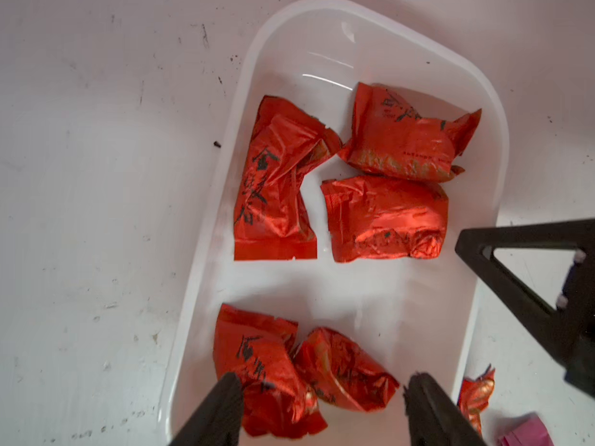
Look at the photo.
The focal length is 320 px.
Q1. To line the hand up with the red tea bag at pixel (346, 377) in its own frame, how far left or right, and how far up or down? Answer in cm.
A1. 1.4 cm right, 8.6 cm down

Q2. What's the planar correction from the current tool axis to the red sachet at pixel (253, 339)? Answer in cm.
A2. 4.3 cm left, 6.8 cm down

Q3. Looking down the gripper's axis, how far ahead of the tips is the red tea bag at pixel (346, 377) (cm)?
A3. ~7.0 cm

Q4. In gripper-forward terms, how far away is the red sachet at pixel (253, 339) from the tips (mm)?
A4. ~81 mm

